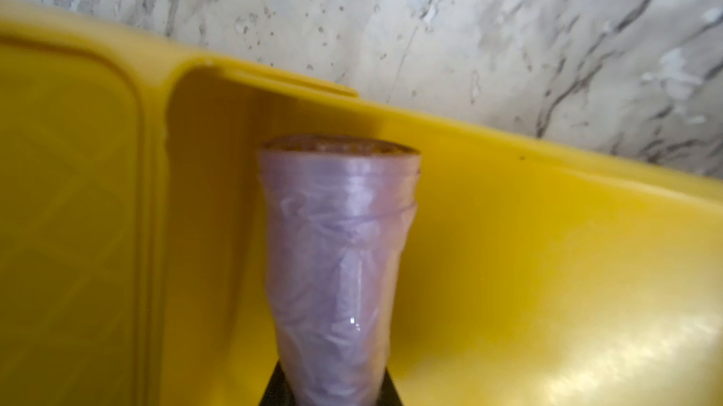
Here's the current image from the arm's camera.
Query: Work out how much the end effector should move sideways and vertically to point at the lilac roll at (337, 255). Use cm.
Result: 0.3 to the right / 5.0 up
